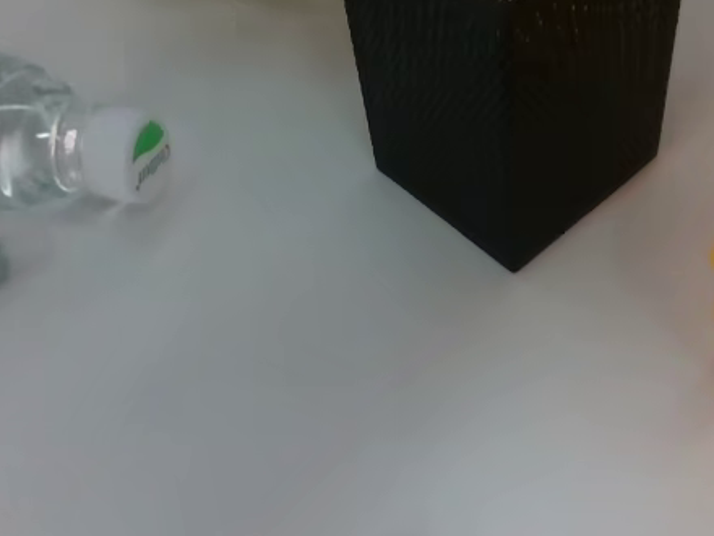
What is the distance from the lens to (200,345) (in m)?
0.326

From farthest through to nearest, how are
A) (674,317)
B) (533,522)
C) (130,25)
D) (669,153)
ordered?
(130,25)
(669,153)
(674,317)
(533,522)

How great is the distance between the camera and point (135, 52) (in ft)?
1.378

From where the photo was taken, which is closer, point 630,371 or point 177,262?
point 630,371

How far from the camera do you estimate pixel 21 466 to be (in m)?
0.310

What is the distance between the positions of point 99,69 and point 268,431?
19.3 cm

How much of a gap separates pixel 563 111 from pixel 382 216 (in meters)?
0.085

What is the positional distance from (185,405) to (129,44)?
0.597ft

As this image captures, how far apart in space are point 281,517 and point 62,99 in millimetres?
164

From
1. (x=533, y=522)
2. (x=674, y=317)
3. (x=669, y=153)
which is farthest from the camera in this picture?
(x=669, y=153)

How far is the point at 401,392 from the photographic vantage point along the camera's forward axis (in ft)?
0.997

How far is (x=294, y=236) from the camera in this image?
1.140ft

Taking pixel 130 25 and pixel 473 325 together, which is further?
pixel 130 25

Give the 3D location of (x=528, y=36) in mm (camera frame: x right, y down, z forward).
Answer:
(43, -58, 250)

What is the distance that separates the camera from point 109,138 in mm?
329

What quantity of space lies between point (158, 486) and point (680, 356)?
0.163 m

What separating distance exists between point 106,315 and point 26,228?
5.6 cm

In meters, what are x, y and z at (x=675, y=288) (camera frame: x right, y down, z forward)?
(0.101, 0.006, 0.311)

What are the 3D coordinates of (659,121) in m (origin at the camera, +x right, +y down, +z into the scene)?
(0.100, -0.048, 0.328)

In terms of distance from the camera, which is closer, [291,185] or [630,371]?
[630,371]

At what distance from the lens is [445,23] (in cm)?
26.2

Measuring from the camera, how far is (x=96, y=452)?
0.308 meters

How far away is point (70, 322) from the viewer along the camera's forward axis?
340 millimetres
